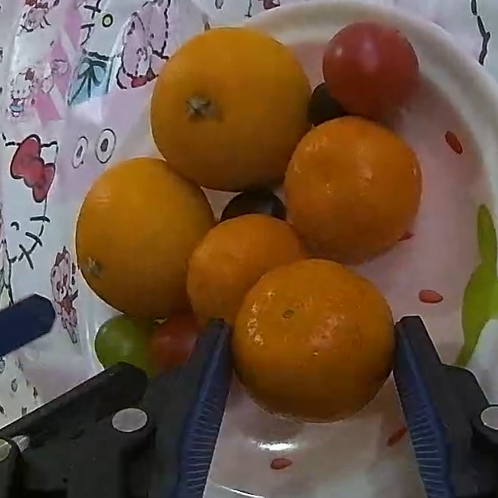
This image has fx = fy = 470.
**Sweeping sideways from the photo's centre, which direction gets you to the plate at x=467, y=270 before you hit the edge, left or right?**
Right

**To keep a napkin apart from the cherry tomato at x=369, y=66, which side of the photo, right or left, should it be placed on?**
Left

**In an unaltered print of this photo, which half, right or left, should you tell a friend to check for the cherry tomato at x=369, y=66?**
Right

